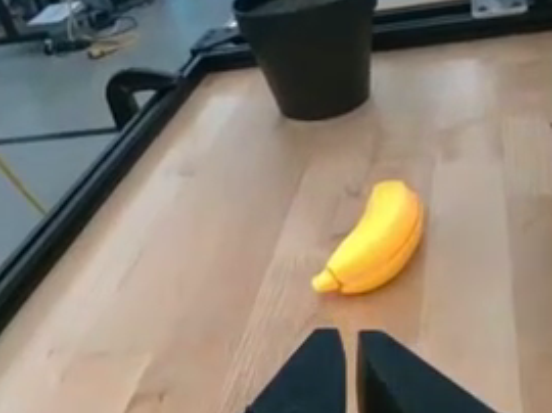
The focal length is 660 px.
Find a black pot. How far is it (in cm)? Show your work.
Location: (309, 37)
Opposite edges: (306, 2), (332, 116)
Size in pixels = sqrt((332 - 306)^2 + (116 - 2)^2) = 117 px
Physical size ≈ 9.5 cm
Distance = focal length * physical size / size in pixels = 660 * 9.5 / 117 = 53.6 cm
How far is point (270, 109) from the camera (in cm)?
59.6
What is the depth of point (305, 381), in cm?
8.4
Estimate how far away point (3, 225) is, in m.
2.275
